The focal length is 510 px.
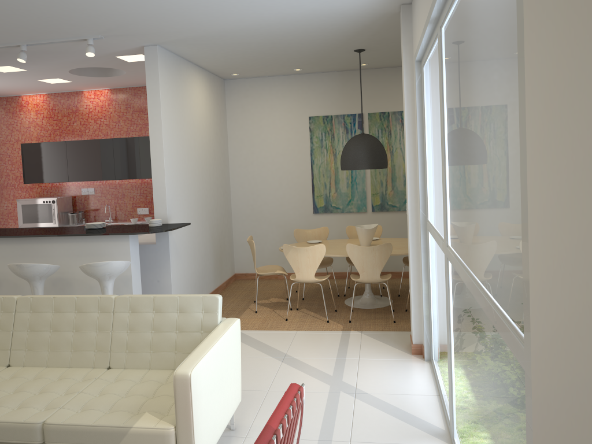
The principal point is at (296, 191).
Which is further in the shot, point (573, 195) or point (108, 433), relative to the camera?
point (108, 433)

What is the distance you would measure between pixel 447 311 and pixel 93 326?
8.02 ft

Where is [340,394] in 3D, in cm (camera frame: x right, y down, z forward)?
(35, 158, 400)

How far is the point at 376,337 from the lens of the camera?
17.2ft

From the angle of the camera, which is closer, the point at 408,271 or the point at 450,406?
the point at 450,406

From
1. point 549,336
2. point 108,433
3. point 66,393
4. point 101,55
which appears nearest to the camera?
point 549,336

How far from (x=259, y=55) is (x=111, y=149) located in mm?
3127

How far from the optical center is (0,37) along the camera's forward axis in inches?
199

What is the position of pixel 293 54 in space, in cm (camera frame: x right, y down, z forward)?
(-3, -174, 649)

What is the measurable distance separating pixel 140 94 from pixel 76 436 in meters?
6.37

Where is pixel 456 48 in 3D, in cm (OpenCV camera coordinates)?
(80, -72, 255)

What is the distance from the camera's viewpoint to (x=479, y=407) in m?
2.28

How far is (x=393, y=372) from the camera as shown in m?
4.36

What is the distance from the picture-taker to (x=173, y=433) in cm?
273

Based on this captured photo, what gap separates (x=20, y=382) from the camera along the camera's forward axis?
3415 mm

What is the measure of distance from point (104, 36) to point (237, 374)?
143 inches

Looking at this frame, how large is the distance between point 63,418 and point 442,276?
2.51 meters

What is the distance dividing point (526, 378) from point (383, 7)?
4.04 meters

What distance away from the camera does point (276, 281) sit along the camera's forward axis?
8006mm

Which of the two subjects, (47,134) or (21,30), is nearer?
(21,30)

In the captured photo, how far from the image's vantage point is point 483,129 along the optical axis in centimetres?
198

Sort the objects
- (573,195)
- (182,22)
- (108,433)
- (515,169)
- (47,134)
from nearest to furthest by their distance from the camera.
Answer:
(573,195), (515,169), (108,433), (182,22), (47,134)

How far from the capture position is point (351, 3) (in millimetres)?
4486
